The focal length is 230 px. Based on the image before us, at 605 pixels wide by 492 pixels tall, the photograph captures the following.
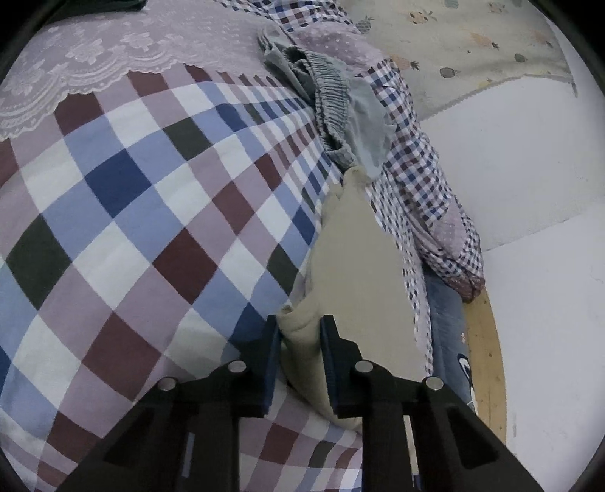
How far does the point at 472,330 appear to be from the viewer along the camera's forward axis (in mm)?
1024

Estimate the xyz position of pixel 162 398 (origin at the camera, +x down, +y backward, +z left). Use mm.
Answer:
(43, -55, 43)

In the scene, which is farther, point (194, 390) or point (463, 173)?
point (463, 173)

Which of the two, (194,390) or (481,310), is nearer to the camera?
(194,390)

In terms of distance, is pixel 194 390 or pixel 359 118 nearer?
pixel 194 390

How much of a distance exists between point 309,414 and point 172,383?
10.4 cm

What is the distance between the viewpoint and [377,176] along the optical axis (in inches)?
20.99

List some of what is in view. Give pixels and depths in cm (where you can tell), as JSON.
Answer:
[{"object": "crumpled grey garment", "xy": [340, 106], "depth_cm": 32.4}, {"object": "beige garment", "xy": [351, 265]}, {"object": "small-checked quilt", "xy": [411, 177], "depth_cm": 76.0}, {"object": "checked bedspread", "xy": [132, 208], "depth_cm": 7.6}]

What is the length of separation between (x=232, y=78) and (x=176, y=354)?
22.4cm

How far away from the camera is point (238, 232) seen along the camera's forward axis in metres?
0.124

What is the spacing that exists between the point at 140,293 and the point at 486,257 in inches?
74.57

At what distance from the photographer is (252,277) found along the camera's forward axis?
0.125 m

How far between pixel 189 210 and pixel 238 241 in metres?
0.033

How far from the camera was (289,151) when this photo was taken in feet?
0.695

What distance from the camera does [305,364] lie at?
0.390 feet

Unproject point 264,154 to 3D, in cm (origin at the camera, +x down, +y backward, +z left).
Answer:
(-8.2, -16.5, 2.6)

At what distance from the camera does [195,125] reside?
109 mm

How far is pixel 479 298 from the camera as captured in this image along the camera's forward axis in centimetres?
112.8
